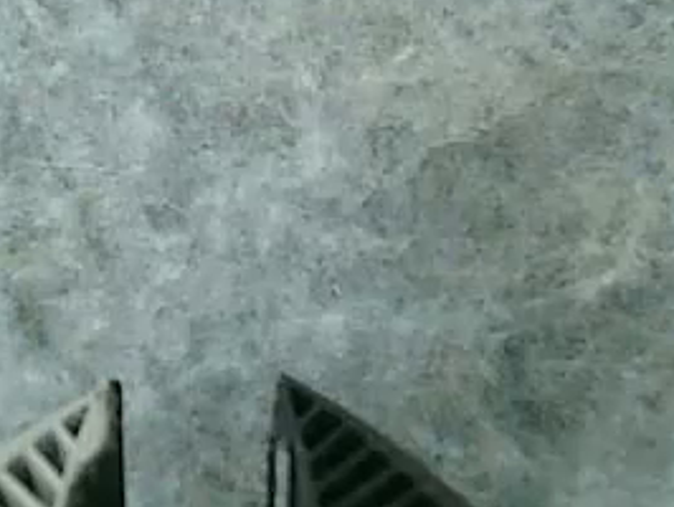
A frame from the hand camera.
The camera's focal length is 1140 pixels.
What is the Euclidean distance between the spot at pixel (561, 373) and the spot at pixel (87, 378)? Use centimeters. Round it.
7 cm.

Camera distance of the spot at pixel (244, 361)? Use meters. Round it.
0.18 m.

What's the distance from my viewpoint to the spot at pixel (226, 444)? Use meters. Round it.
0.17 m.

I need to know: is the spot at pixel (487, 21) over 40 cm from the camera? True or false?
False.

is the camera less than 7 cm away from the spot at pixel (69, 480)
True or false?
False.

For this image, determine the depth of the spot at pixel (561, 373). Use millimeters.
183 mm.

